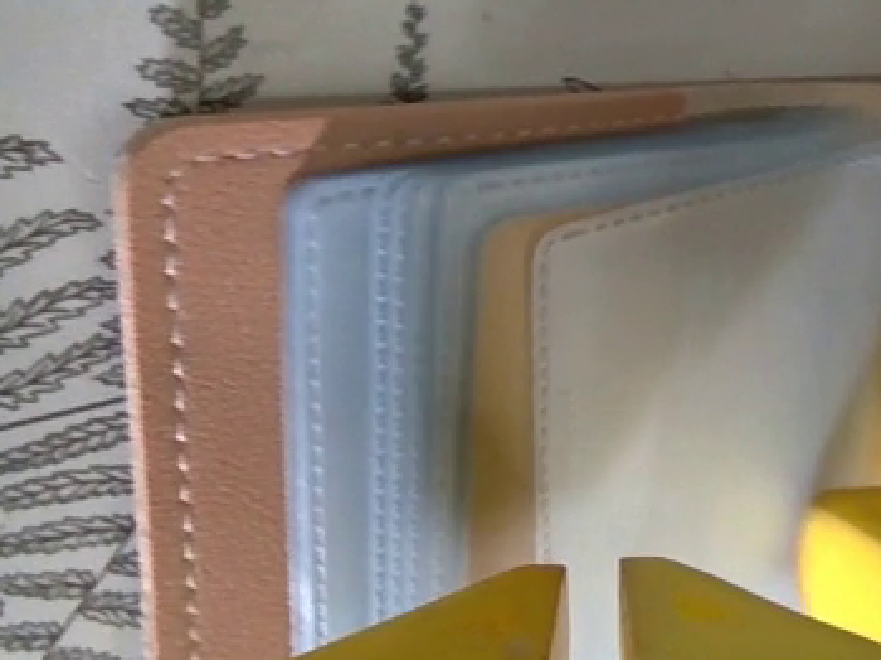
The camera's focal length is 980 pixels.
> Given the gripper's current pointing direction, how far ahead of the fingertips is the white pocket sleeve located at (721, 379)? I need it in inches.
1.0
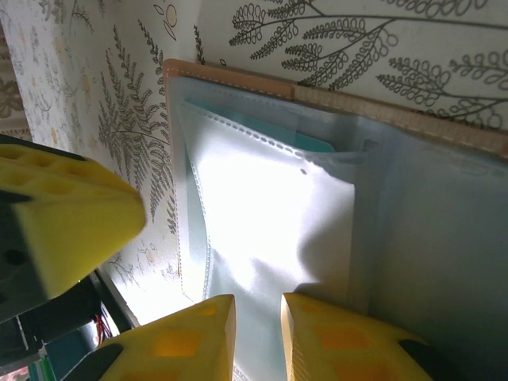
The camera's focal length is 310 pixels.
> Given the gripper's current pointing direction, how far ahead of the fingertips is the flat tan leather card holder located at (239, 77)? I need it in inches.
1.1
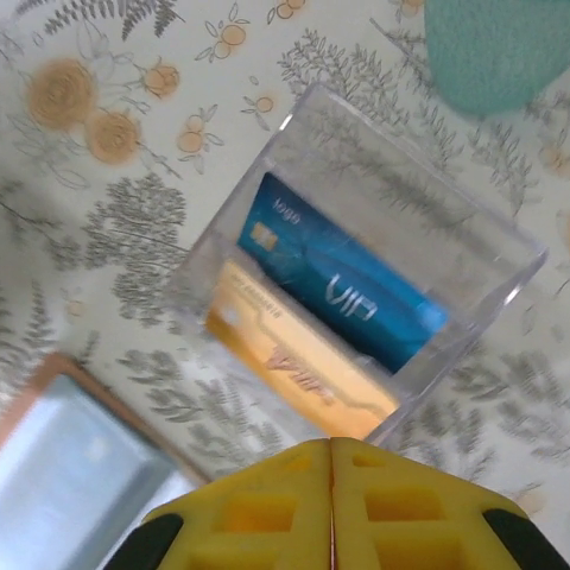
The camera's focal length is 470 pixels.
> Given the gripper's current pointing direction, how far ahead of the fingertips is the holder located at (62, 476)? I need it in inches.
3.4
